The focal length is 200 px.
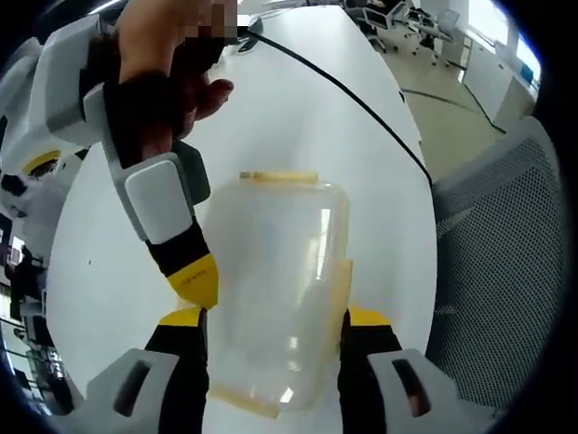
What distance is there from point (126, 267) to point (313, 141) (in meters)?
0.35

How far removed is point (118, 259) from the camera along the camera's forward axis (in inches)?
9.61

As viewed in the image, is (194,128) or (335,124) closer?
(335,124)

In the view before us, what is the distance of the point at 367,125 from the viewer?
0.809ft

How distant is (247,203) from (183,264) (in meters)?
0.16

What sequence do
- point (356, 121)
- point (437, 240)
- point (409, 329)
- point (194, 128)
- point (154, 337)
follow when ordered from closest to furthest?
point (154, 337), point (409, 329), point (437, 240), point (356, 121), point (194, 128)

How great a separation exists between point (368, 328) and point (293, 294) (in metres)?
0.11

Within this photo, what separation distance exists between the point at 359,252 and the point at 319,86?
29.6cm

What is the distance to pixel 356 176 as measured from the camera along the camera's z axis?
8.65 inches

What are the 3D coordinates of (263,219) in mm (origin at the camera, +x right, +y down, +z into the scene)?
(-28, 3, 215)

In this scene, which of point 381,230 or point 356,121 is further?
point 356,121

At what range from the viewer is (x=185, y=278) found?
0.251 feet

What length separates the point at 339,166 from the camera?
22.9 cm

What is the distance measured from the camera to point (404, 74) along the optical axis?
1392 millimetres

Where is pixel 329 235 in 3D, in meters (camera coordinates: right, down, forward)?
(0.041, 0.018, 0.197)

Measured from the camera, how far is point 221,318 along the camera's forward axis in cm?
18.3

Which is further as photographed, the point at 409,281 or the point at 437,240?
the point at 437,240

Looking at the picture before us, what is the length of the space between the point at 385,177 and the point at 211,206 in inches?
8.65

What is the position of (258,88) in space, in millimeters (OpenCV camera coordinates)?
(-59, -258, 330)

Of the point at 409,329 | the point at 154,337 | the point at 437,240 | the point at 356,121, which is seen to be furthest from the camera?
the point at 356,121

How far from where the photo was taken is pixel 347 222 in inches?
7.96

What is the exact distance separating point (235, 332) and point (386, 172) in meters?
0.25

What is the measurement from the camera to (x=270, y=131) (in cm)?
27.2
